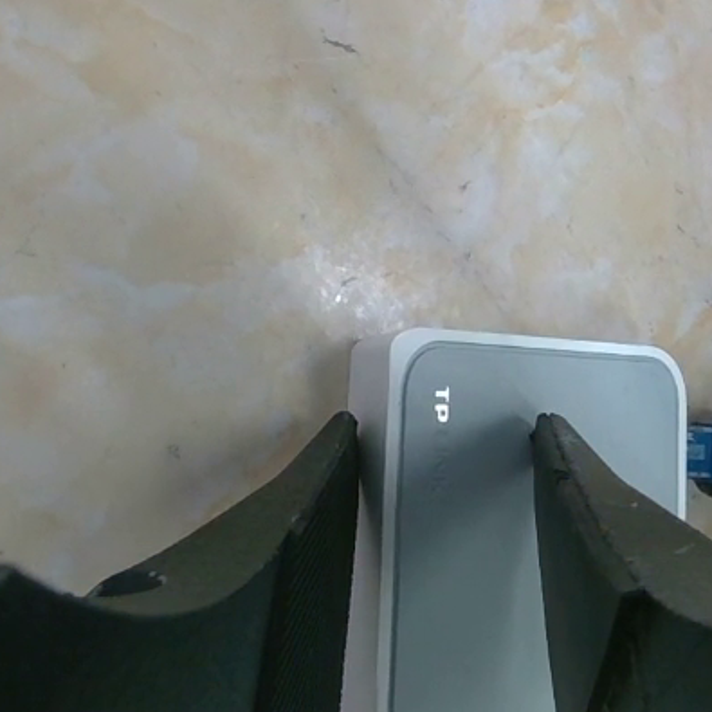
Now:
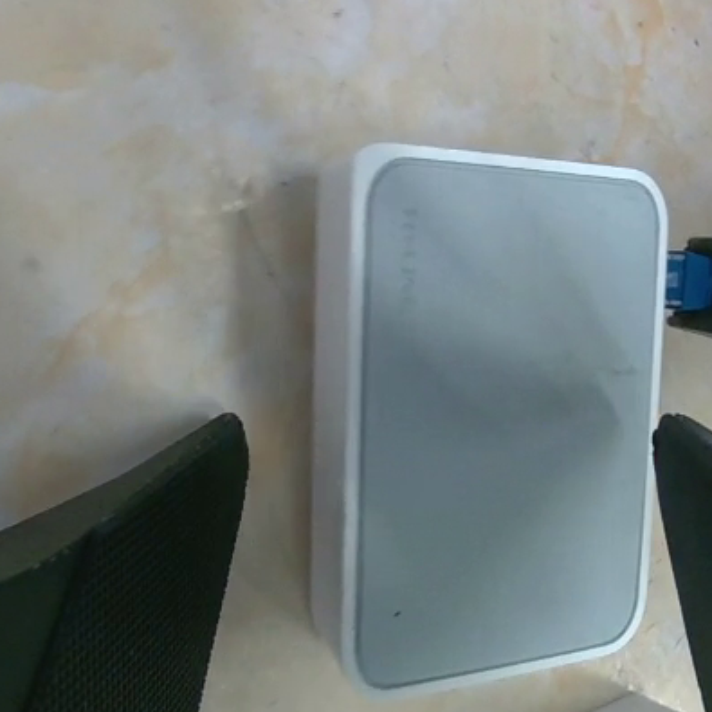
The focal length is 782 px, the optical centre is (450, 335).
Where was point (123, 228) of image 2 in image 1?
[258, 412]
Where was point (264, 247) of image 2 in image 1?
hidden
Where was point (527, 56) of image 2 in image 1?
[651, 210]
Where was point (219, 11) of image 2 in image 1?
[352, 196]
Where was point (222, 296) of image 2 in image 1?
hidden
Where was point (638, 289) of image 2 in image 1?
moved
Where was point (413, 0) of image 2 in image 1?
[538, 166]
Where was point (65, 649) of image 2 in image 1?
on the gripper
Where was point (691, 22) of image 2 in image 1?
out of view
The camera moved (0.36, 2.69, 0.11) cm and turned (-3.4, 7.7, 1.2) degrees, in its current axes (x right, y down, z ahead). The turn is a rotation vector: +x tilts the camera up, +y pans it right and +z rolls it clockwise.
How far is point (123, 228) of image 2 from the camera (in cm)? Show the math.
In image 1: (258, 412)
Lens distortion: small
With the camera's turn undone = (258, 412) rotated by (3.4, -7.7, -1.2) degrees = (144, 373)
Parallax in y = 373 − 228 = 145 px
Pixels from centre = 373 − 335 = 38 px
Depth = (focal length × move down − pixels from centre × move ahead) ÷ parallax = (782 × 2.69 − 38 × 0.11) ÷ 145 = (2103.58 − 4.18) ÷ 145 = 2099.4 ÷ 145 = 14.5 cm
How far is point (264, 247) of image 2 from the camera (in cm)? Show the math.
In image 1: hidden, so can't triangulate
Depth by eye ≈ 15.8 cm
